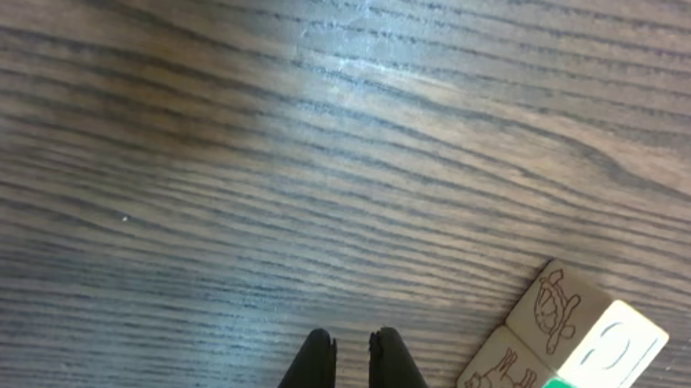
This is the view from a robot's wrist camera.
The range from the camera to pixel (87,278) is 0.129 m.
Pixel (604,175) has a depth from the camera of 0.156 m.
The z-distance from the camera to pixel (112,113) is 0.118 m.
The distance from the camera to pixel (485,13) comes out to 0.132 m.
The vector from pixel (485,13) to pixel (604,175) has a length of 0.073 m.
The distance from the camera to pixel (383,242) is 0.145 m.
In this image, the depth of pixel (523,153) is roughly 0.147 m.
Seen from the camera, pixel (470,193) lies at a depth of 0.147 m.
